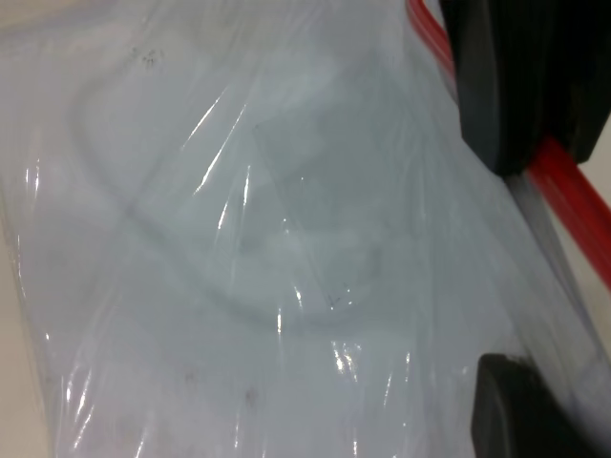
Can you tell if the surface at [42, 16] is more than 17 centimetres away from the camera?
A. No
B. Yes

B

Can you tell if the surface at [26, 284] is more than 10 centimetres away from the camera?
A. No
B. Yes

B

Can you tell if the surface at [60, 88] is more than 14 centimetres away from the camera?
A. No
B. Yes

B

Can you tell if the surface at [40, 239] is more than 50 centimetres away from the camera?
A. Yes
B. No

B

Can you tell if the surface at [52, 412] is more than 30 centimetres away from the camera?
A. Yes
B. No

B

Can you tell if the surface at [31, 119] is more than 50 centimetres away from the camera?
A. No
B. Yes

A

